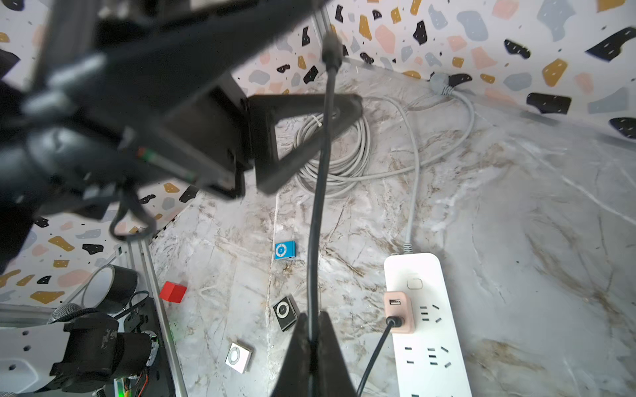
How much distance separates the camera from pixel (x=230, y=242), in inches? 18.9 inches or so.
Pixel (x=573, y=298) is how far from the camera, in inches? The depth is 10.2 inches.
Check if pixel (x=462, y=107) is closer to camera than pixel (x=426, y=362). no
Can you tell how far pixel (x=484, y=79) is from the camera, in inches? Maybe 16.5 inches.
